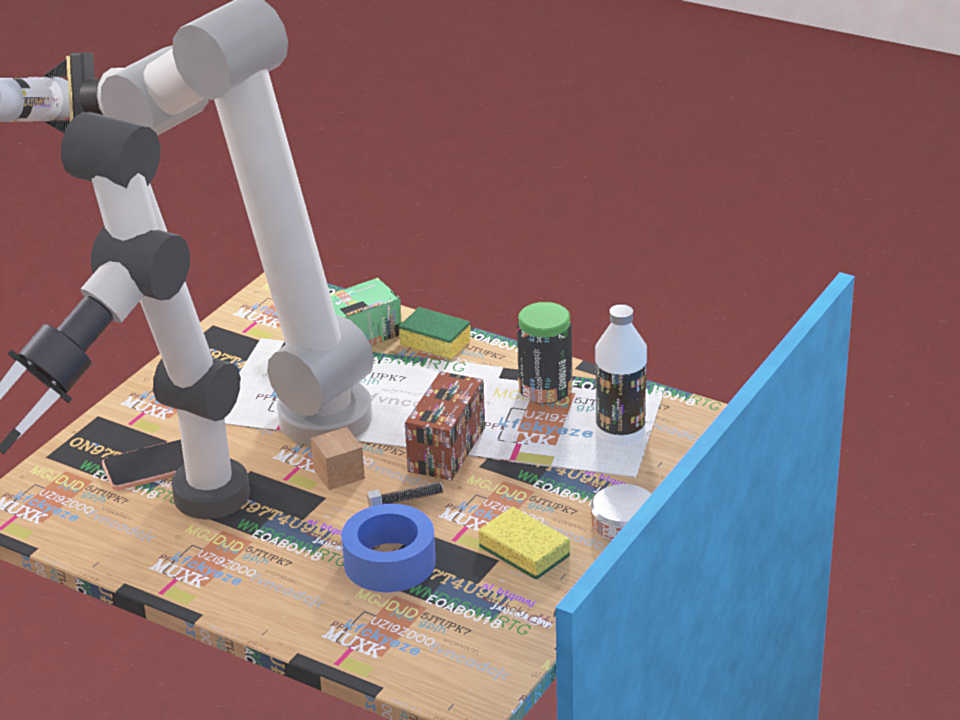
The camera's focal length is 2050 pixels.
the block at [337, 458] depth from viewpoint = 8.8 ft
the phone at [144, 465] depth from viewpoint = 9.0 ft
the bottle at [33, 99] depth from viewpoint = 9.2 ft
